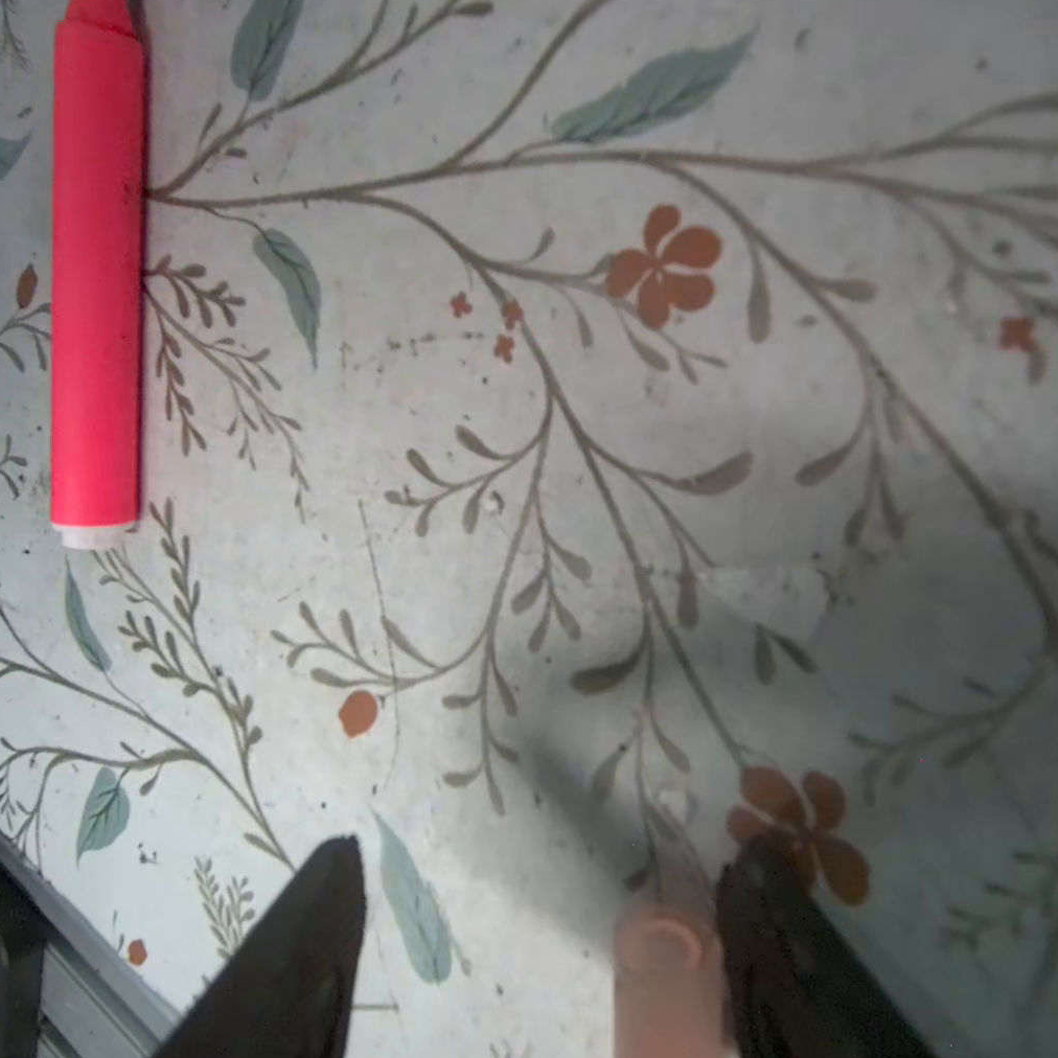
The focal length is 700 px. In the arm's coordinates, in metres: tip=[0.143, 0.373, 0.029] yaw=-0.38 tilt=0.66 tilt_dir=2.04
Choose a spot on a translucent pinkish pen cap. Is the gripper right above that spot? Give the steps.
Translucent pinkish pen cap: pixel (669, 997)
Going straight down, the gripper lands at: (593, 821)
Gap right in the picture ~ 0.014 m
Gap up in the picture ~ -0.019 m
Picture right, in the arm's axes = (cos(yaw), sin(yaw)) = (cos(-0.38), sin(-0.38)) = (0.929, -0.371)
Picture up, in the arm's axes = (-sin(yaw), cos(yaw)) = (0.371, 0.929)
Move = gap right * picture right + gap up * picture up = 0.014 * (0.929, -0.371) + (-0.019) * (0.371, 0.929) = (0.006, -0.023) m
Goal = tip + move = (0.143, 0.373) + (0.006, -0.023) = (0.149, 0.350) m
Length of the move = sqrt(0.006**2 + (-0.023)**2) = 0.024 m
Lined up (within 0.02 m)? 0.024 >= 0.02, so no
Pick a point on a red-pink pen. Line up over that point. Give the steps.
Red-pink pen: pixel (97, 281)
Going straight down, the gripper lands at: (593, 821)
Gap right in the picture ~ -0.103 m
Gap up in the picture ~ 0.086 m
Picture right, in the arm's axes = (cos(yaw), sin(yaw)) = (cos(-0.38), sin(-0.38)) = (0.929, -0.371)
Picture up, in the arm's axes = (-sin(yaw), cos(yaw)) = (0.371, 0.929)
Move = gap right * picture right + gap up * picture up = -0.103 * (0.929, -0.371) + 0.086 * (0.371, 0.929) = (-0.064, 0.118) m
Goal = tip + move = (0.143, 0.373) + (-0.064, 0.118) = (0.079, 0.491) m
Length of the move = sqrt((-0.064)**2 + 0.118**2) = 0.134 m
Already lined up (within 0.02 m)? 0.134 >= 0.02, so no
